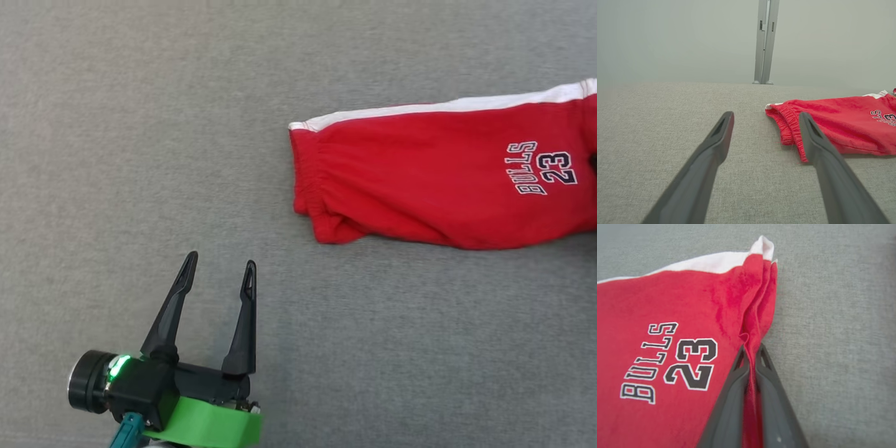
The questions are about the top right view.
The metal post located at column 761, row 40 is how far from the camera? 26.1 in
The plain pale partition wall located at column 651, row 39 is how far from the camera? 25.5 in
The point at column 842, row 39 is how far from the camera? 26.2 in
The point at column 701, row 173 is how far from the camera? 2.6 in
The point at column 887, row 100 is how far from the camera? 13.5 in
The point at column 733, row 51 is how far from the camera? 27.0 in
